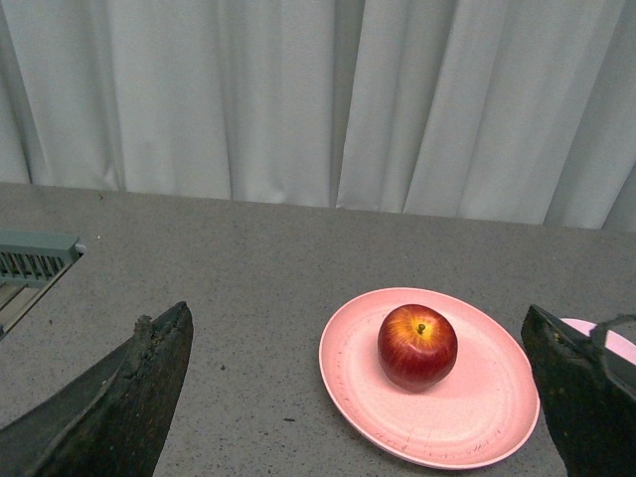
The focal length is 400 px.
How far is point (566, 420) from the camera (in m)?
0.084
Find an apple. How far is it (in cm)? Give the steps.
Location: (415, 337)
Edge pixels: (392, 311), (438, 380)
Size in pixels = sqrt((438 - 392)^2 + (380 - 311)^2) = 83 px
Actual size: about 7.9 cm
Depth = focal length * actual size / size in pixels = 400 * 7.9 / 83 = 38.1 cm
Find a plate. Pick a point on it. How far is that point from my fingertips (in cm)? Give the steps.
Where the fingertips would meet: pixel (357, 316), depth: about 10.2 cm
Plate: pixel (478, 414), depth: about 39.2 cm
Ahead = object depth - fingertip depth = 39.2 - 10.2 = 29.0 cm
Right of the fingertips: about 15.0 cm
Down from the fingertips: about 15.1 cm
Distance = sqrt(ahead^2 + right^2 + down^2) = sqrt(29.0^2 + 15.0^2 + 15.1^2) = 36.0 cm
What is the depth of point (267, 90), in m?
0.655
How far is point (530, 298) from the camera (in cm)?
56.1
